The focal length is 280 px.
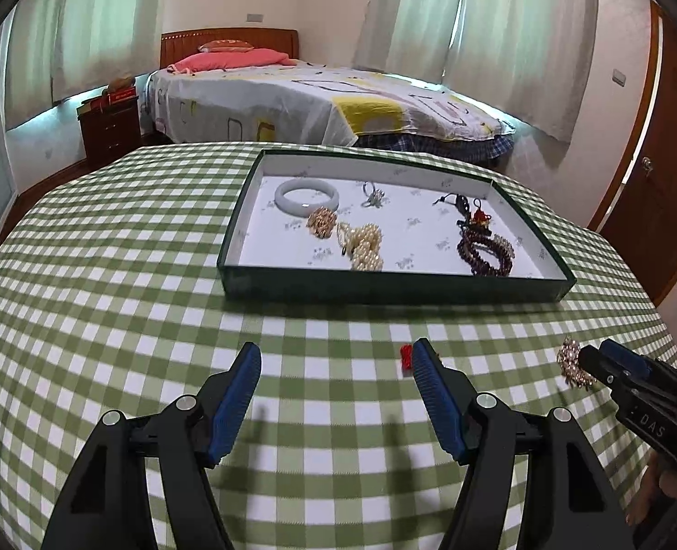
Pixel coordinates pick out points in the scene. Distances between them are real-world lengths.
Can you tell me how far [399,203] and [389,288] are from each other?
0.533 ft

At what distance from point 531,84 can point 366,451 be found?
183.7 cm

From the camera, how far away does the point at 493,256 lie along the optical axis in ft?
0.899

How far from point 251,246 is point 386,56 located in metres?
2.068

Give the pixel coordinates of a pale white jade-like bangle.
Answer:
[305,195]

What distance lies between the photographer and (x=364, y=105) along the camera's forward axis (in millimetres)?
529

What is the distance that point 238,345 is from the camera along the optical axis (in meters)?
0.165

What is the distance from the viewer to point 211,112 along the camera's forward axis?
808 millimetres

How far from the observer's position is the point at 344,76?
105.7 cm

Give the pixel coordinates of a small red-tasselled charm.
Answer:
(406, 358)

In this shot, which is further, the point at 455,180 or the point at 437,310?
the point at 455,180

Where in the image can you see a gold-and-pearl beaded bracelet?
[573,367]

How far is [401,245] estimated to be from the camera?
0.857 feet

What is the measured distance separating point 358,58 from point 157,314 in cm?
233.7

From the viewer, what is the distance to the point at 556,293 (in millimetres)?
222

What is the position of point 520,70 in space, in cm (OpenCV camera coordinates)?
(103.6, -116.3, 100.9)

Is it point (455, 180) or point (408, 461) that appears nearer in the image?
point (408, 461)

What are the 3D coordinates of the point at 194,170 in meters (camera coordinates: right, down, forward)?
(-0.196, -0.143, 0.328)

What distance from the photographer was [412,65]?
145.4 centimetres

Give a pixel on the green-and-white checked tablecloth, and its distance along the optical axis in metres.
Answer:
(104, 290), 0.172 metres

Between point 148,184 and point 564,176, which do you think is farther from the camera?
point 564,176
